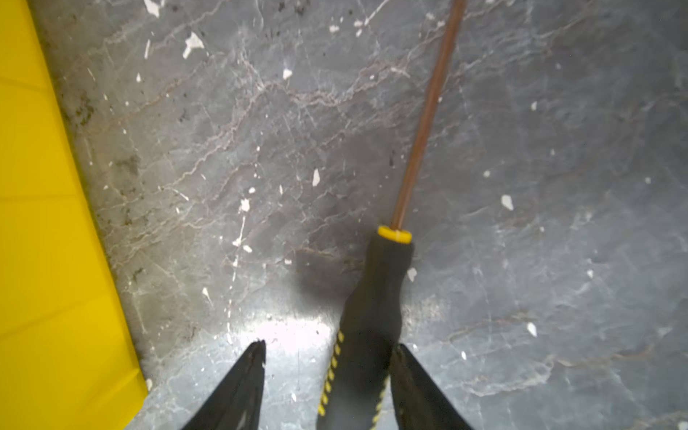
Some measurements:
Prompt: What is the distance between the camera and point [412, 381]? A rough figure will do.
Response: 0.07 meters

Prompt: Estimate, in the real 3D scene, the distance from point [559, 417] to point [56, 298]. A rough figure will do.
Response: 0.23 meters

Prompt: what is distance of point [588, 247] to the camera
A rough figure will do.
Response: 0.11 meters

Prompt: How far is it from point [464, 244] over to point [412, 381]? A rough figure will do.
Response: 0.07 meters

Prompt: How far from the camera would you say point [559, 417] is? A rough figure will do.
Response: 0.12 meters

